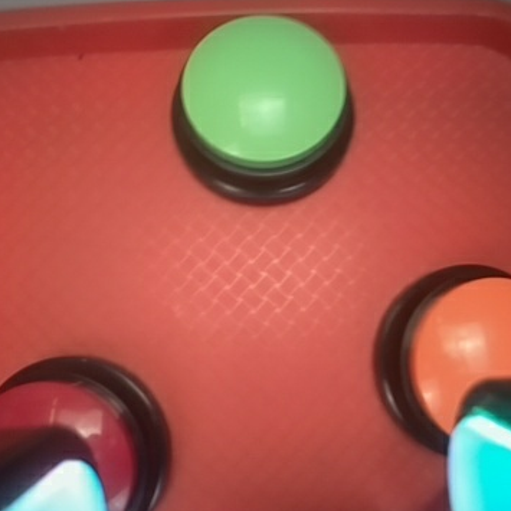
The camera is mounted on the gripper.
Operator: Would moving the green button located at column 265, row 82 leftward in the camera view bring it horizontally closer to the orange button located at column 493, row 327?
Robot: no
Operator: Which horizontal direction in the image must a gripper holding the green button located at column 265, row 82 go to deliver it to the orange button located at column 493, row 327, left or right?
Robot: right
